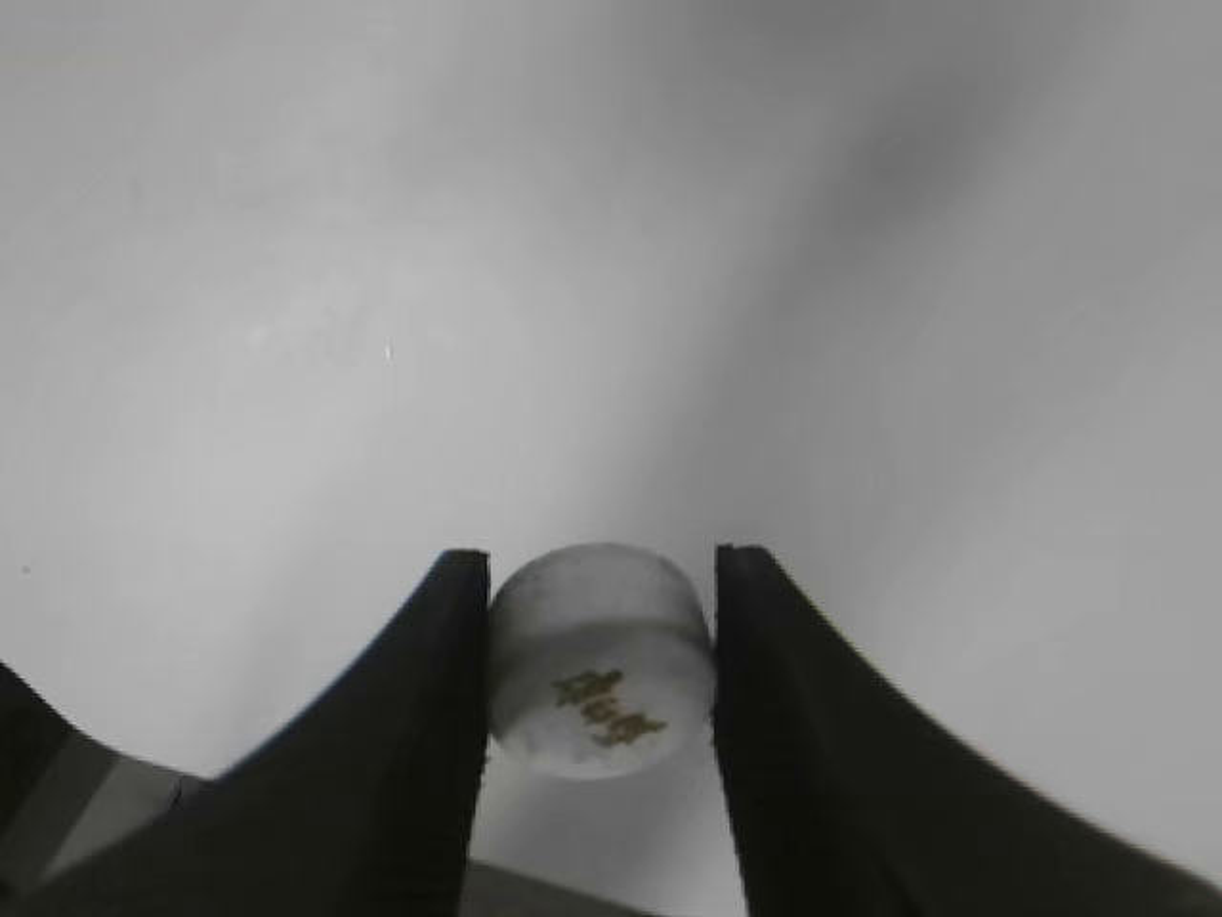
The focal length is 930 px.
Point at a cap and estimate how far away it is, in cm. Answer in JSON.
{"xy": [598, 660], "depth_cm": 10.9}
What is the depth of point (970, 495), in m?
0.280
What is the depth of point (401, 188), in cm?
23.8
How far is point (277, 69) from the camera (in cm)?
22.6
